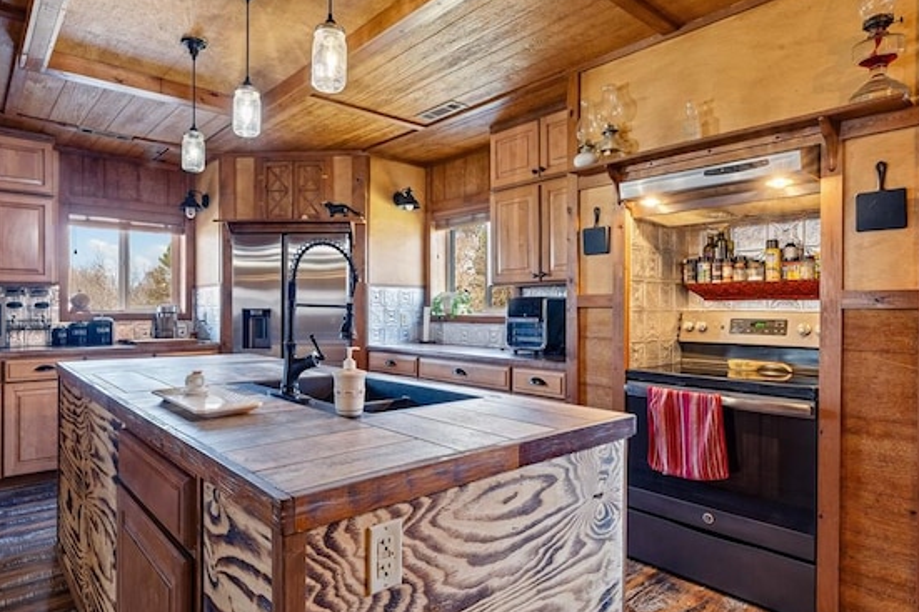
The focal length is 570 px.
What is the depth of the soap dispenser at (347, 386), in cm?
155.1
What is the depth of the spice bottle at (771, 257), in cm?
261.1
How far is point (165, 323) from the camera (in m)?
4.938
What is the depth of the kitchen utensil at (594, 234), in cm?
295.5
